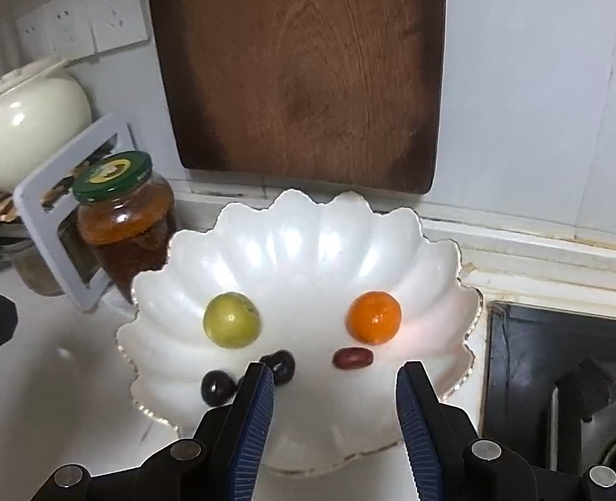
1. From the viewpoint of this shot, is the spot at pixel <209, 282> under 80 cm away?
yes
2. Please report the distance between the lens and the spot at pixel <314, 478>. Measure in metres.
0.254 m
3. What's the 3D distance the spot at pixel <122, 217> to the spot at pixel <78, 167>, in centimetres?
10.3 cm
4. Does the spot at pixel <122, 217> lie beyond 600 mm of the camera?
no
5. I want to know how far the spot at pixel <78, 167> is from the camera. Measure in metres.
0.372 m
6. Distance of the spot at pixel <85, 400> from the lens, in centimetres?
31.9 cm
